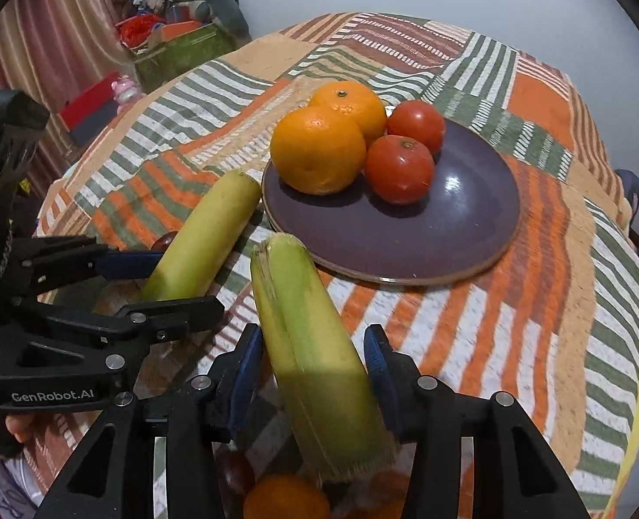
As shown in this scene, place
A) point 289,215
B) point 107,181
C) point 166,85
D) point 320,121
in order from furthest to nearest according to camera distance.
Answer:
1. point 166,85
2. point 107,181
3. point 289,215
4. point 320,121

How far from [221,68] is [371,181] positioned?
1.053 ft

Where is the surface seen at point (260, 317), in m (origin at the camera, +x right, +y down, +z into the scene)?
(-0.026, 0.025, 0.115)

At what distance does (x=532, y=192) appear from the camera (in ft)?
0.56

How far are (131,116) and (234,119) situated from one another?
0.513 ft

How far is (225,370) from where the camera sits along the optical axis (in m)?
0.08

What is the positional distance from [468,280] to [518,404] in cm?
8.9

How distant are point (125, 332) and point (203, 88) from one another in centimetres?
35.0

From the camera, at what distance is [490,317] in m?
0.12

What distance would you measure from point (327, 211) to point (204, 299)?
0.325 feet

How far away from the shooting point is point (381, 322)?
0.13 metres

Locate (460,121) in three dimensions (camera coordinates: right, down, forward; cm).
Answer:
(16.5, -16.1, 25.2)

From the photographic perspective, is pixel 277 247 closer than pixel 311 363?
No

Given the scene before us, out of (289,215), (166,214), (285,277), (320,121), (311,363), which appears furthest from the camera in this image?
(166,214)

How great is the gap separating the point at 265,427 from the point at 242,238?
11.2 centimetres

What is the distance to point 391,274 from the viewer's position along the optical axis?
0.439 feet

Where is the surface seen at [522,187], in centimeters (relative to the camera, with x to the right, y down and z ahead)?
(17.3, -6.2, 17.5)

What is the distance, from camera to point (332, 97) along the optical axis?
0.585ft

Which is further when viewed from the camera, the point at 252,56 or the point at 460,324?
the point at 252,56

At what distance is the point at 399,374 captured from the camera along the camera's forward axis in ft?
0.27

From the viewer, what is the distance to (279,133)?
0.15m

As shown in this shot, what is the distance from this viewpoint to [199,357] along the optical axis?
0.398 ft
